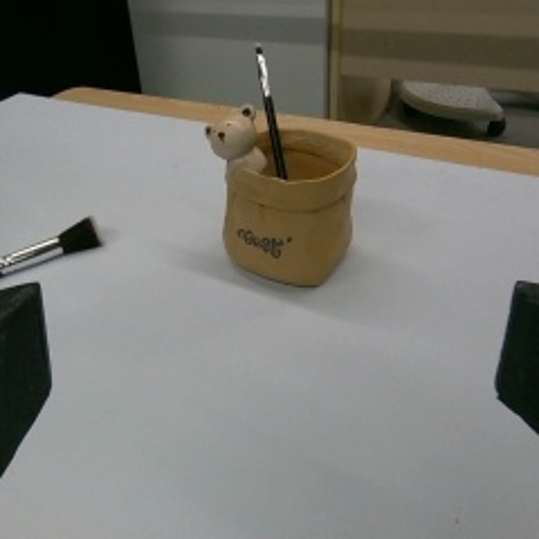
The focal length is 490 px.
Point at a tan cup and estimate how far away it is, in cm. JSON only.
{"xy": [286, 230], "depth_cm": 28.3}
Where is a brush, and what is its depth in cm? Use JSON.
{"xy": [79, 239], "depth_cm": 36.1}
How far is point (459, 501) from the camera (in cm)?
19.7
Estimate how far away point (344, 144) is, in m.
0.294
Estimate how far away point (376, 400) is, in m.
0.239
